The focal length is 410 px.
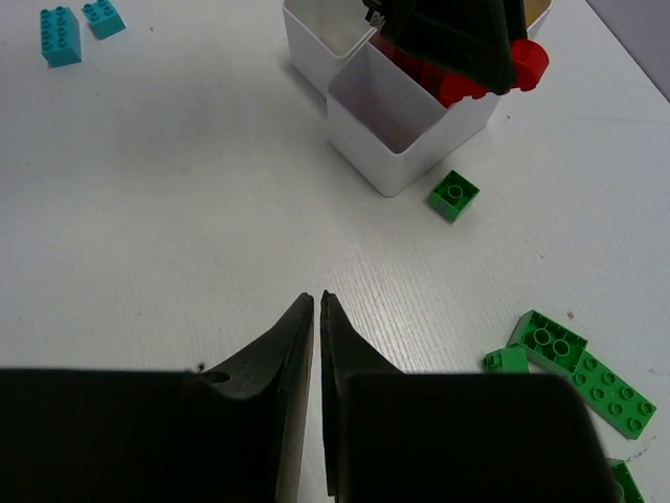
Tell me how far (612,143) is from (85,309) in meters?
0.52

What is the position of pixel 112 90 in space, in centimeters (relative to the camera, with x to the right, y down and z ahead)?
(-24.0, -18.0, 43.7)

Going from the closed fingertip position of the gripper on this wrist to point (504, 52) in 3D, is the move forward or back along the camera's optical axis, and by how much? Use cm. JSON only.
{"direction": "forward", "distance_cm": 8.5}

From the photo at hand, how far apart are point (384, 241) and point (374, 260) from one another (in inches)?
0.82

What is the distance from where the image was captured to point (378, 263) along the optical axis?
0.36 metres

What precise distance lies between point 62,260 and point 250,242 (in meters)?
0.17

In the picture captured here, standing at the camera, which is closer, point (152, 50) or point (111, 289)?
point (111, 289)

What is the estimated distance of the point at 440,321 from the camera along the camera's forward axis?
346 mm

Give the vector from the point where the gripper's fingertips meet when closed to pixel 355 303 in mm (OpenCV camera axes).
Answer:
(23, 23, 203)

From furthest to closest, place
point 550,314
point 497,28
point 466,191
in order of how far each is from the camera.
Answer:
point 466,191, point 550,314, point 497,28

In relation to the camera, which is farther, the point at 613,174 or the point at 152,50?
the point at 152,50

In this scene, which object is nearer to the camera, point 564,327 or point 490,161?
point 564,327

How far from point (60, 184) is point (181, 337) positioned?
0.20 m

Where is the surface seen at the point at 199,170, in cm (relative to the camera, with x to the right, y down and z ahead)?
(-13.3, -8.5, 40.1)

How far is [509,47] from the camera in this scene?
0.23 meters

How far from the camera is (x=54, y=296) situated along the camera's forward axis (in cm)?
35.6

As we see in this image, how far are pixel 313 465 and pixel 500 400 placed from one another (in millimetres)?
40

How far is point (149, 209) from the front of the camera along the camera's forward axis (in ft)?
1.27

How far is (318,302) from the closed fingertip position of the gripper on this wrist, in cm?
20.6

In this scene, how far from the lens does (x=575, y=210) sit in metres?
0.38

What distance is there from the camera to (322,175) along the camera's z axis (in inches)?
15.63

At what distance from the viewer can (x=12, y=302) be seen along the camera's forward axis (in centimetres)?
35.5

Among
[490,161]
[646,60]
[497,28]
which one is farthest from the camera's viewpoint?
[646,60]

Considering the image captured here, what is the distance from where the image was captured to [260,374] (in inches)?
3.06

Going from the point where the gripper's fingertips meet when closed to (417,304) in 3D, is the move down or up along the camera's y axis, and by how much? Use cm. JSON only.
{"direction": "down", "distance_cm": 2.3}

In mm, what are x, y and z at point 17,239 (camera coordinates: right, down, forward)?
(-295, -17, 376)
